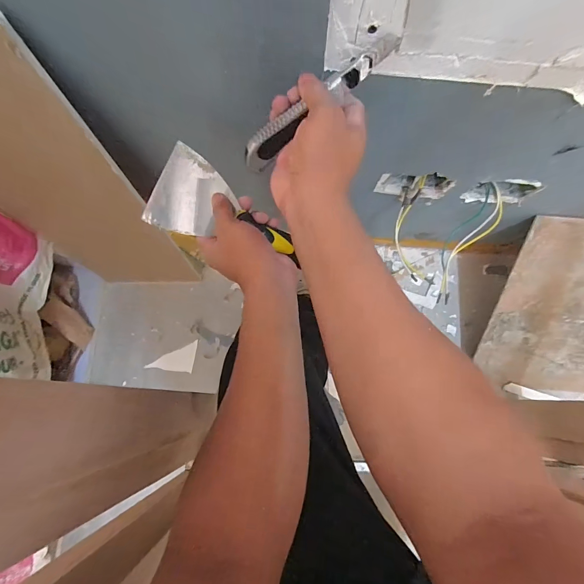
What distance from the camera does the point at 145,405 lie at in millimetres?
369

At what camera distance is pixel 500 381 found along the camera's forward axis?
83.5 cm

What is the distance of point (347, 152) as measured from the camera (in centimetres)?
26.7

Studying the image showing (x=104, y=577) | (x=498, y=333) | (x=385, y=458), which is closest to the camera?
(x=385, y=458)

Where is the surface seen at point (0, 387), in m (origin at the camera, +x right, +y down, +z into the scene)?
(-0.173, 0.056, 0.196)

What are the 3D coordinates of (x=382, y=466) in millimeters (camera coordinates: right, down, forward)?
(60, 116, 220)

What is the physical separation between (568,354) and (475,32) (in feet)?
2.633

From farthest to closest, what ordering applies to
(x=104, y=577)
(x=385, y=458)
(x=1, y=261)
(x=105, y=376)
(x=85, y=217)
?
(x=105, y=376) → (x=85, y=217) → (x=1, y=261) → (x=104, y=577) → (x=385, y=458)

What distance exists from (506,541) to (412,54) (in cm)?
37.0

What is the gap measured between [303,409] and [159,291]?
0.704 metres

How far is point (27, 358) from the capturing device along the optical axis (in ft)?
2.045

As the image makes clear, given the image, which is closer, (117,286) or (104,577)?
(104,577)

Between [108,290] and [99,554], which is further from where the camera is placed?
[108,290]

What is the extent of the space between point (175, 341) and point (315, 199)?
2.493 feet

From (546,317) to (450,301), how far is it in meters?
0.205

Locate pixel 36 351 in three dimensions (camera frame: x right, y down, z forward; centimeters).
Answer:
(-51.3, 11.9, 66.3)

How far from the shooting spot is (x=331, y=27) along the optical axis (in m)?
0.279

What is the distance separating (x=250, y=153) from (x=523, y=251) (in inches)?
23.77

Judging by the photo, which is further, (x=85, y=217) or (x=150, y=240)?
(x=150, y=240)

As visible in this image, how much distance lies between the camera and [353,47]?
0.975ft

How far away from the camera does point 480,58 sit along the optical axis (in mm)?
297

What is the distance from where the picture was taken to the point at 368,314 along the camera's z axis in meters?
0.234

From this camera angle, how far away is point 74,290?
880mm
